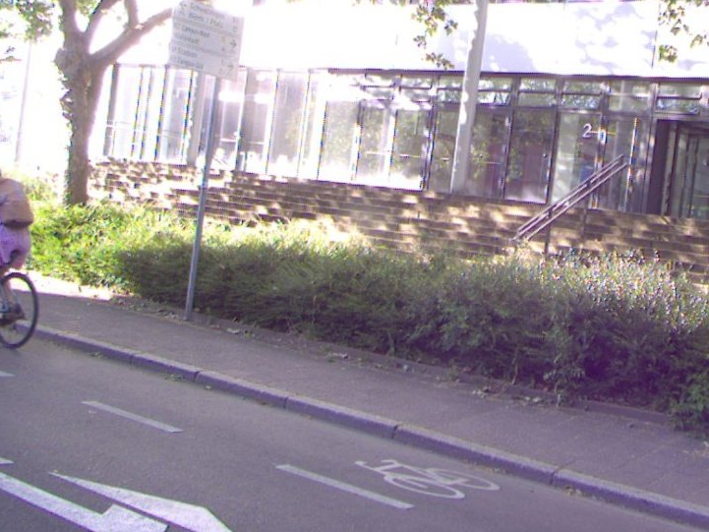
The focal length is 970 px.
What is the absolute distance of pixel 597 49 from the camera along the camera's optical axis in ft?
73.8

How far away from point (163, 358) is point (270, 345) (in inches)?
60.5

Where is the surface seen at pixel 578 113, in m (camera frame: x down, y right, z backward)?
(-3.57, 5.45, -23.02)

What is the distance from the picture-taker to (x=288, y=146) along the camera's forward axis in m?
40.2

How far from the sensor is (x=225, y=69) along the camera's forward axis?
11530 millimetres

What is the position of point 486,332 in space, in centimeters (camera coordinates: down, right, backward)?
(63, 130, -938)

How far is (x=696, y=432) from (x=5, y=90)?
114 feet

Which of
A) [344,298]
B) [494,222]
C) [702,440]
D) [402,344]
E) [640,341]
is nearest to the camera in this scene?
[702,440]

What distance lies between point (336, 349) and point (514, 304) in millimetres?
2014

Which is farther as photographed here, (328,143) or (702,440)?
(328,143)

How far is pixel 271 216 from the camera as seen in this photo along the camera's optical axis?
2084 centimetres

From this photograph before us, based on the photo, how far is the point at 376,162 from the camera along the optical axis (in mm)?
29599

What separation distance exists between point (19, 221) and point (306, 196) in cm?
1268

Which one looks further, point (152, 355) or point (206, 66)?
point (206, 66)

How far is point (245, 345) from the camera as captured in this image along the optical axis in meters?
10.6

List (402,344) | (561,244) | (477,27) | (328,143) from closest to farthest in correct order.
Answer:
(402,344) < (561,244) < (477,27) < (328,143)

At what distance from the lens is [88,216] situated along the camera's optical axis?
1432 cm

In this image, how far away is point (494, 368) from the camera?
9359 mm

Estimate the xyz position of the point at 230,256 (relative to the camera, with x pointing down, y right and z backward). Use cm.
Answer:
(-12, -148, -1221)

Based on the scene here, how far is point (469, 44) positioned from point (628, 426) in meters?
13.4

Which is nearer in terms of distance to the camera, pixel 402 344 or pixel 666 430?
pixel 666 430

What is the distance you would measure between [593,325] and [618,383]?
22.2 inches

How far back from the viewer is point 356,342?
415 inches
